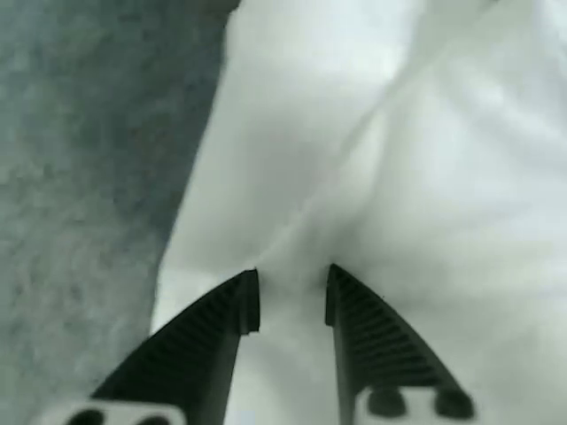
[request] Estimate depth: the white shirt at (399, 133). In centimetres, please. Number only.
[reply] 11.7
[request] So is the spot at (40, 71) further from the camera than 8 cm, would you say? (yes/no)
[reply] yes
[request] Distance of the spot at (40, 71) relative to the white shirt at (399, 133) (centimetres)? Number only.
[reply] 11.3
